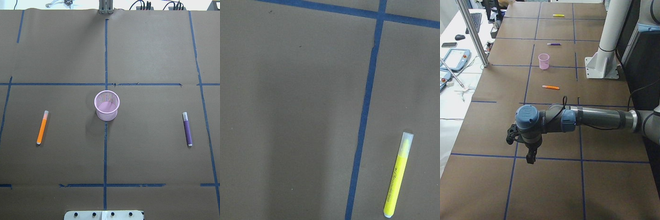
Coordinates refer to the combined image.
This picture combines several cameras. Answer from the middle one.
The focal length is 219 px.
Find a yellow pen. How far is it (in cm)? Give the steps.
Position in the image: (398, 179)
Endpoints: (386, 217), (408, 133)
Apparent size = sqrt((408 - 386)^2 + (217 - 133)^2) = 87 px
True size ≈ 13.5 cm
Depth = focal length * true size / apparent size = 219 * 13.5 / 87 = 34.0 cm
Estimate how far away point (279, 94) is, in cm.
32.8
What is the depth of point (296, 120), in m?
0.33
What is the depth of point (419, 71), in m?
0.32
